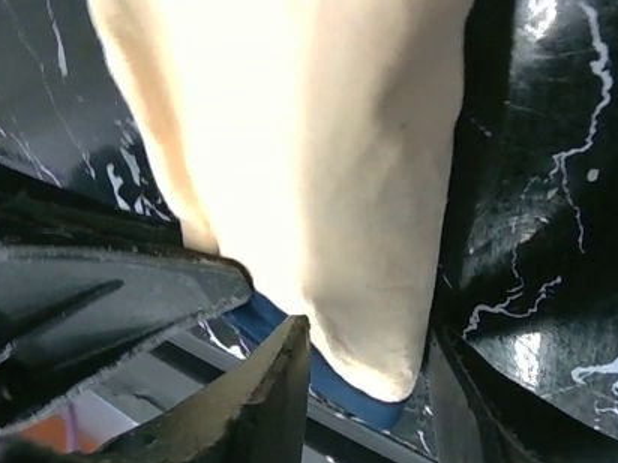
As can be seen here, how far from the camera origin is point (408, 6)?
87 millimetres

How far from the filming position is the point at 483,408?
0.09 meters

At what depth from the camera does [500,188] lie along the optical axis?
0.11 metres

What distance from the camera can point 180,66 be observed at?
0.13 metres

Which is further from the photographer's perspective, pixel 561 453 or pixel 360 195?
pixel 360 195

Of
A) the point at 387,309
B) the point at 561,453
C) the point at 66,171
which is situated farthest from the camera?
the point at 66,171

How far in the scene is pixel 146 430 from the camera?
0.08m

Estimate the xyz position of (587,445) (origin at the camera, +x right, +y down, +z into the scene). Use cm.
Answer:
(3.4, 2.6, 6.8)

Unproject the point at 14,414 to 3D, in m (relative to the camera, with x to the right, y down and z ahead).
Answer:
(-0.082, 0.051, 0.170)

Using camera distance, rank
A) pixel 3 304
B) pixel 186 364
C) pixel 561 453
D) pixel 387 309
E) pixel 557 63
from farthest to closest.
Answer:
pixel 186 364 → pixel 3 304 → pixel 387 309 → pixel 557 63 → pixel 561 453

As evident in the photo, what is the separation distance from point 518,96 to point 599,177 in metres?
0.02

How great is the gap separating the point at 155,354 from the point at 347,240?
0.22 m

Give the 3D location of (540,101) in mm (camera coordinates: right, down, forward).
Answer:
(38, -21, 94)

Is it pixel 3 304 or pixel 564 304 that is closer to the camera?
pixel 564 304

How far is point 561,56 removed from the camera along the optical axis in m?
0.09

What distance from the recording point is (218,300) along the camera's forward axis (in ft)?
0.56

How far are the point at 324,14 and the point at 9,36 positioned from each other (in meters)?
0.15

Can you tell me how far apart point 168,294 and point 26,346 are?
0.04 meters

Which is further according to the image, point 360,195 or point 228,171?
point 228,171

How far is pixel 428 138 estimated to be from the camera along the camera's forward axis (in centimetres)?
10.5

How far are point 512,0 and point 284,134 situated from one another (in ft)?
0.16

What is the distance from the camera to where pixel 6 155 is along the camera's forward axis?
275mm

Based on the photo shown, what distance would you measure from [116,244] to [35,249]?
0.02 meters
